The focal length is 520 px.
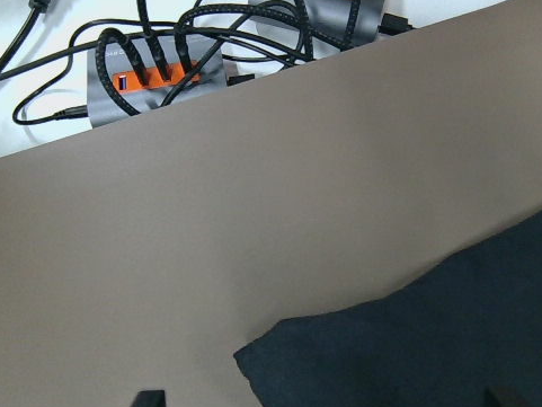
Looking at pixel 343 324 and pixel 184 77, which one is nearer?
pixel 343 324

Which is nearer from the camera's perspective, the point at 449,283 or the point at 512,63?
the point at 449,283

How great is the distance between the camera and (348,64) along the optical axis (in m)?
0.308

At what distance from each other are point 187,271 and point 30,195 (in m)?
0.103

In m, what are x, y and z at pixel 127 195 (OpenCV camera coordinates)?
(-0.081, -0.004, 0.298)

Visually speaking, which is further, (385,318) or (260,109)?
(260,109)

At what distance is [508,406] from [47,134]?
35.8cm

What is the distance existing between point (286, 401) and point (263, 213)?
9.8 cm

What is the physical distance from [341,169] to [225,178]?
6.5 cm

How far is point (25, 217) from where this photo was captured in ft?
0.981

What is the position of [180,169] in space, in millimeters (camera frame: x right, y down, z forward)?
(-51, -19, 300)

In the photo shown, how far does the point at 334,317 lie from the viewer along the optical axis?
26.5 centimetres

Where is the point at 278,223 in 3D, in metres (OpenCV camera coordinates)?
(0.004, 0.011, 0.286)

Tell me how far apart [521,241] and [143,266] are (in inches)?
7.87

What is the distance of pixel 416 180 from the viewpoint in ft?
0.936

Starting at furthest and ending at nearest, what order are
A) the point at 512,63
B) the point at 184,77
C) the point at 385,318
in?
the point at 184,77, the point at 512,63, the point at 385,318

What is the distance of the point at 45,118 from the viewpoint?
1.260 feet

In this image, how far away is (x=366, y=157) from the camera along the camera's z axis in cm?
29.2

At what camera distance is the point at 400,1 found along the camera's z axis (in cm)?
40.5

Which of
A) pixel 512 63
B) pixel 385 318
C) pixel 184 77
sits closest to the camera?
pixel 385 318

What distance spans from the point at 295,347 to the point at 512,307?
0.362ft

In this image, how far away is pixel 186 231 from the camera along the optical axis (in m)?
0.289

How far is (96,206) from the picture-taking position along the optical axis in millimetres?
298
